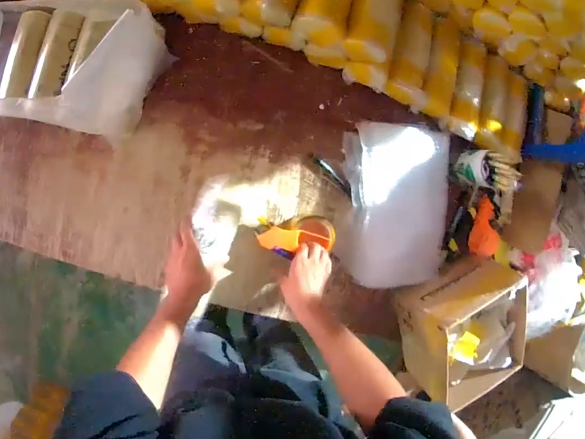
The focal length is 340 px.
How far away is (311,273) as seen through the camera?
0.612 metres

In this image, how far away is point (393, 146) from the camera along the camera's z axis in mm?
702

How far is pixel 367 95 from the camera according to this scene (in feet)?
2.333

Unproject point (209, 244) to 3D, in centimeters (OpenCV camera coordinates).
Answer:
(-14.7, 4.5, 58.8)

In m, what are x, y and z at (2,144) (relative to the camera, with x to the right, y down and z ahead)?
(-0.653, -0.188, 0.555)

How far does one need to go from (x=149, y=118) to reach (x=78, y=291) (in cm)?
113.1

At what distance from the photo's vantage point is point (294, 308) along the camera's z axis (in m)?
0.559

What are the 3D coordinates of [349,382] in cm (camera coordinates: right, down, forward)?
(9.3, 23.7, 45.7)

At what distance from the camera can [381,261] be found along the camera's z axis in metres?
0.719

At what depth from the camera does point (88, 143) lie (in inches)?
23.41

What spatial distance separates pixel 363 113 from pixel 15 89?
0.744m

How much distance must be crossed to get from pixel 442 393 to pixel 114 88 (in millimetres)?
881

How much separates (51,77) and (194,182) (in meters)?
0.376

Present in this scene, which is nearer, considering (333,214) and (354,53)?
(354,53)

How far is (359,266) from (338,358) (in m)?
0.259

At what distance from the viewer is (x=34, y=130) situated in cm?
56.9

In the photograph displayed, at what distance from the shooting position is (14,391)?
1.258 m

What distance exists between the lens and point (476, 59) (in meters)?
0.675

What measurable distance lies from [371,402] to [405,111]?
596 mm

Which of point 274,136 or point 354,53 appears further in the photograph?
point 274,136
